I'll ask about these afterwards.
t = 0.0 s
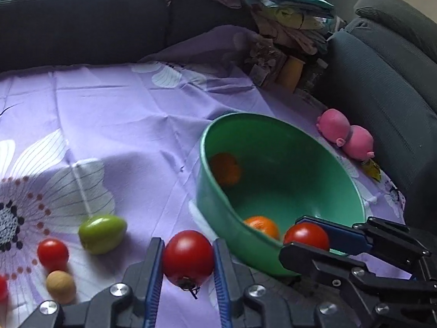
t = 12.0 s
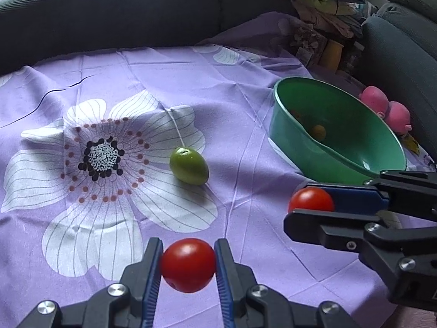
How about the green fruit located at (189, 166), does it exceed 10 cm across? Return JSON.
{"answer": false}

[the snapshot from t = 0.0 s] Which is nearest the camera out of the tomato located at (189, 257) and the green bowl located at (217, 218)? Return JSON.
{"answer": "tomato"}

